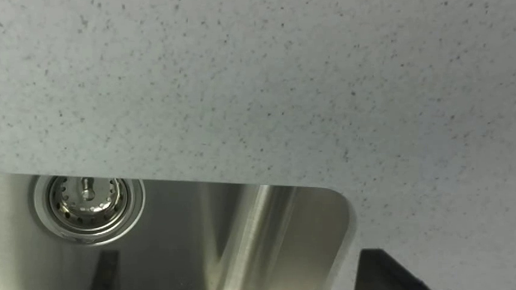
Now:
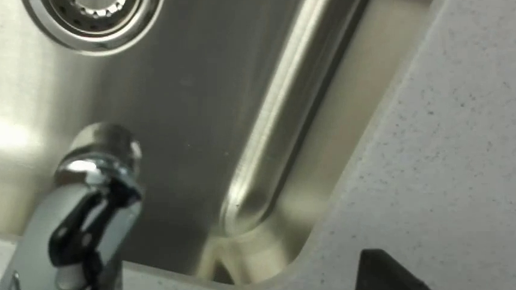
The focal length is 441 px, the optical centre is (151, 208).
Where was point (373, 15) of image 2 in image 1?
[301, 214]
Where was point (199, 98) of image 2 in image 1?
[182, 254]
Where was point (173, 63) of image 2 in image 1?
[159, 236]
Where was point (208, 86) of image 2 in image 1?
[188, 246]
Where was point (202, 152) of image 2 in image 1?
[192, 287]
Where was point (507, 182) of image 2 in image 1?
out of view
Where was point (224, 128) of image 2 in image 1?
[206, 270]
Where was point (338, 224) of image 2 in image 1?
out of view
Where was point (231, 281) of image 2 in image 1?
out of view
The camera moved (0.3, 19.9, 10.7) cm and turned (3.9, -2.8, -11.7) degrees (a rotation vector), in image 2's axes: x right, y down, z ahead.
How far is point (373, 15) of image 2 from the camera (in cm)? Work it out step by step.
Match in image 1: (301, 214)
Lens distortion: small
With the camera's turn undone = (301, 214) rotated by (-3.9, 2.8, 11.7) degrees = (319, 278)
Parallax in y = 278 - 15 = 263 px
Pixels from centre = 278 - 208 = 70 px
Depth = (focal length * move down - pixels from centre * move ahead) / parallax = (441 * 19.9 - 70 * 10.7) / 263 = (8775.9 - 749) / 263 = 8026.9 / 263 = 30.5 cm
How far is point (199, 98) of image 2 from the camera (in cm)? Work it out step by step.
Match in image 1: (182, 254)
Lens distortion: small
With the camera's turn undone = (182, 254) rotated by (-3.9, 2.8, 11.7) degrees = (191, 292)
Parallax in y = 292 - 98 = 194 px
Pixels from centre = 292 - 208 = 84 px
Depth = (focal length * move down - pixels from centre * move ahead) / parallax = (441 * 19.9 - 84 * 10.7) / 194 = (8775.9 - 898.8) / 194 = 7877.1 / 194 = 40.6 cm
